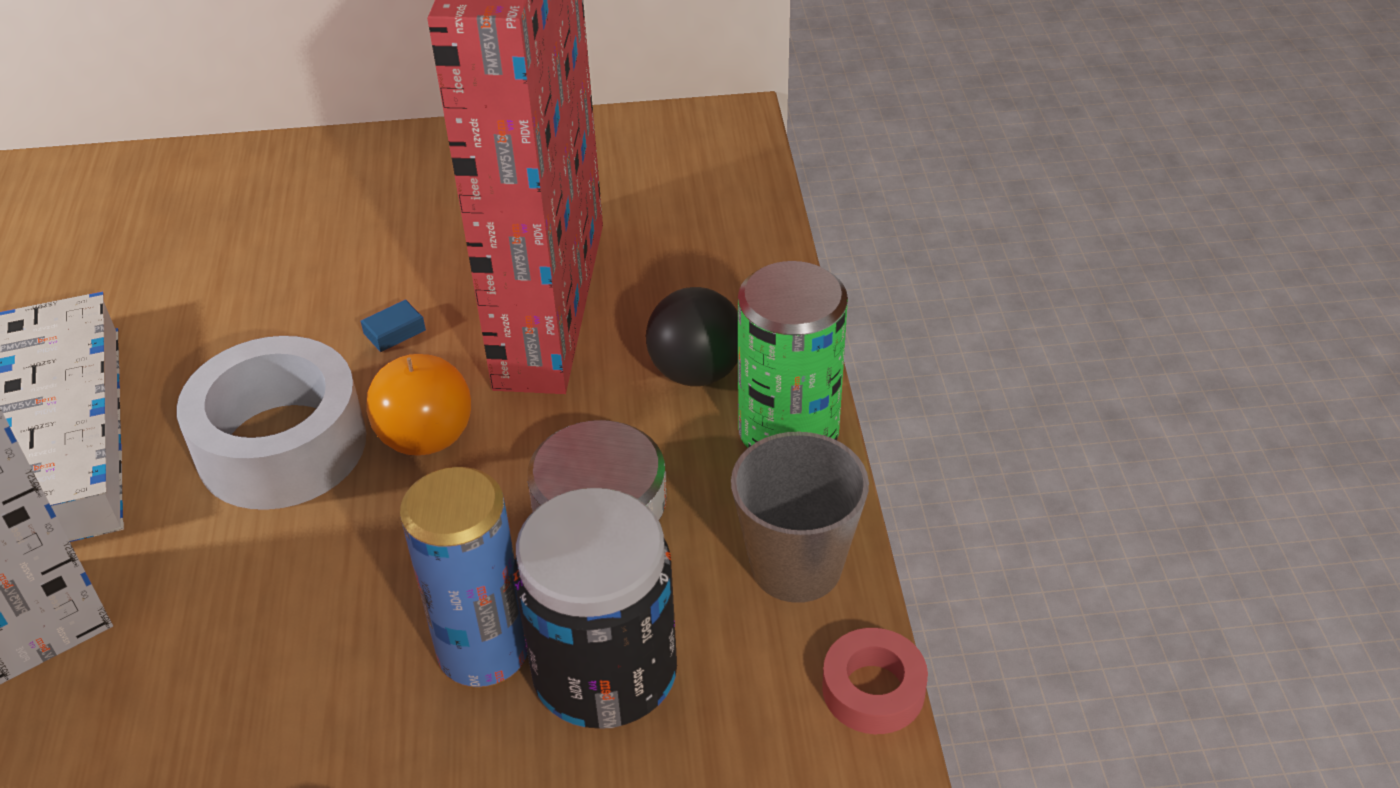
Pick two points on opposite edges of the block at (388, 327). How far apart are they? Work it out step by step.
Physical size ≈ 3.9 cm
Endpoints: (368, 337), (418, 313)
Size in pixels = √((418 − 368)² + (337 − 313)²) = 55 px
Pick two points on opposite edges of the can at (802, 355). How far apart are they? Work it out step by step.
Physical size ≈ 6.4 cm
Endpoints: (738, 355), (843, 355)
Size in pixels = 843 − 738 = 105 px
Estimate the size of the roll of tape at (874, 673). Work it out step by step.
Physical size ≈ 6.0 cm
Endpoints: (871, 733), (878, 628)
Size in pixels = √((878 − 871)² + (733 − 628)²) = 105 px
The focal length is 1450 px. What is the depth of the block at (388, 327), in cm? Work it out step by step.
Depth = focal length × physical size ÷ size in pixels = 1450 × 3.9 ÷ 55 = 102.8 cm
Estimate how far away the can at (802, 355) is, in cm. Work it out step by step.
Depth = focal length × physical size ÷ size in pixels = 1450 × 6.4 ÷ 105 = 88.4 cm
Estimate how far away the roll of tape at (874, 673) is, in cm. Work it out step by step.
Depth = focal length × physical size ÷ size in pixels = 1450 × 6.0 ÷ 105 = 82.9 cm
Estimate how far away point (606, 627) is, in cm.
72.8
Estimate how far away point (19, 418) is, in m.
0.929
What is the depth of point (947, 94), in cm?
239.7
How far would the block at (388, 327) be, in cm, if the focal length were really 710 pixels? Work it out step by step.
Depth = focal length × physical size ÷ size in pixels = 710 × 3.9 ÷ 55 = 50.3 cm
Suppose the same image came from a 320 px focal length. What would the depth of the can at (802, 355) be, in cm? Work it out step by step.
Depth = focal length × physical size ÷ size in pixels = 320 × 6.4 ÷ 105 = 19.5 cm
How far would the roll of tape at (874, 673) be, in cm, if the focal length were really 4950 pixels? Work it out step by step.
Depth = focal length × physical size ÷ size in pixels = 4950 × 6.0 ÷ 105 = 282.9 cm
